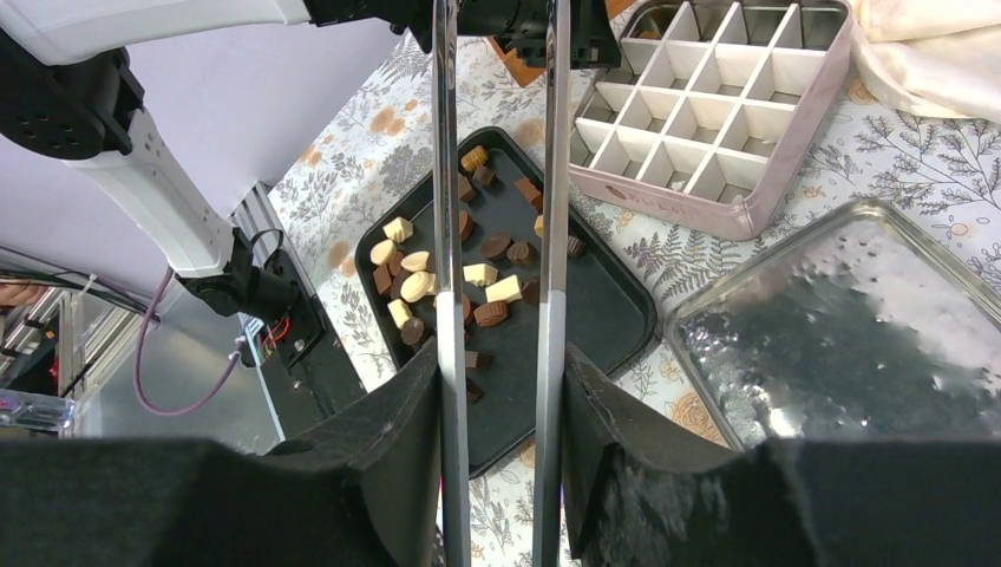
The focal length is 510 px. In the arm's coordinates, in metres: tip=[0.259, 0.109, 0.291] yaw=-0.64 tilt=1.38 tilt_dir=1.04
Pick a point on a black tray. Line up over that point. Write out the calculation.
Black tray: at (609, 301)
Going straight down, the gripper lands at: (502, 352)
Gap right in the image ≈ -0.053 m (as if seen from straight overhead; perspective puts the point's pixel right of the landing spot)
Gap up in the image ≈ 0.147 m
Image right, in the arm's axes = (cos(yaw), sin(yaw)) = (cos(-0.64), sin(-0.64)) = (0.802, -0.597)
Image up, in the arm's axes = (-sin(yaw), cos(yaw)) = (0.597, 0.802)
Move = gap right · image right + gap up · image up = -0.053 · (0.802, -0.597) + 0.147 · (0.597, 0.802) = (0.045, 0.150) m
Goal = tip + move = (0.259, 0.109) + (0.045, 0.150) = (0.304, 0.259) m
Length of the move = √(0.045² + 0.150²) = 0.157 m
Lined up to begin with (within 0.02 m)? 0.157 ≥ 0.02, so no
